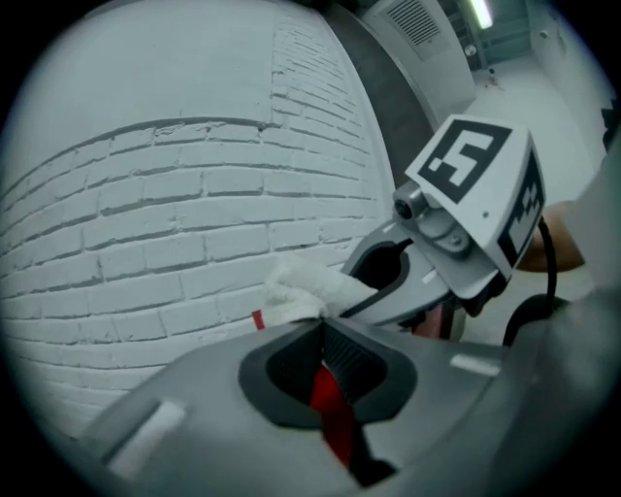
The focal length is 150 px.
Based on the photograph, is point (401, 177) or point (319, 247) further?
point (401, 177)

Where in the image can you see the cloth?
(302, 289)

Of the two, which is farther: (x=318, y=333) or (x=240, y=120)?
(x=240, y=120)

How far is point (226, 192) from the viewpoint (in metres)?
0.25

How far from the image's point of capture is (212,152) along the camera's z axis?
23.3 cm

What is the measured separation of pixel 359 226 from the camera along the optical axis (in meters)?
0.44

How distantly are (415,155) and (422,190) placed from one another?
20.20 inches

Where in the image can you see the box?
(331, 398)

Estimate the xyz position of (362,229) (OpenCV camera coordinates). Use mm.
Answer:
(151, -54, 448)

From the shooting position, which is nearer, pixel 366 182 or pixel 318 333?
pixel 318 333

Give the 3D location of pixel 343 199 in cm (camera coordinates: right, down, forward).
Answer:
(8.2, -13.8, 41.0)

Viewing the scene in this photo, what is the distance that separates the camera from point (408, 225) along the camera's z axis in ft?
0.36

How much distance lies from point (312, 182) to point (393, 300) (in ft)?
1.11

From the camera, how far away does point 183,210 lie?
211 millimetres

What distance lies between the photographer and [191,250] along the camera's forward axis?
220mm

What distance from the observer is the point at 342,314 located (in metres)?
0.12

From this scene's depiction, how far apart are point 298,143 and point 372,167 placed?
0.30 metres

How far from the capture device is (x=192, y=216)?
0.22 metres

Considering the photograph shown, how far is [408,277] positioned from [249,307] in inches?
11.40
